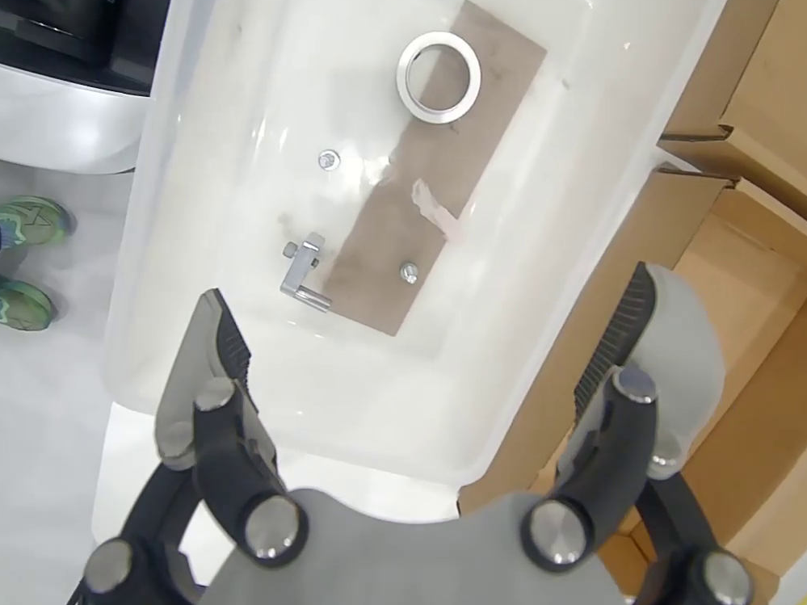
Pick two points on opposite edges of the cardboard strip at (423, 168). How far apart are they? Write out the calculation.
Actual size: about 5.9 cm
Opposite edges: (392, 151), (470, 195)
Size in pixels = sqrt((470 - 392)^2 + (195 - 151)^2) = 90 px
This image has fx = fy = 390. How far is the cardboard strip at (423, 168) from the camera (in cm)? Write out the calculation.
Distance from the camera = focal length * actual size / size in pixels = 390 * 5.9 / 90 = 25.6 cm
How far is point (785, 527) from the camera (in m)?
0.416
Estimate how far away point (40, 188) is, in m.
0.802
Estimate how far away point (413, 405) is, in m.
0.310
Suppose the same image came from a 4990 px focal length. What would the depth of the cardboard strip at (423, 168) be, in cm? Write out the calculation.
Distance from the camera = focal length * actual size / size in pixels = 4990 * 5.9 / 90 = 327.1 cm
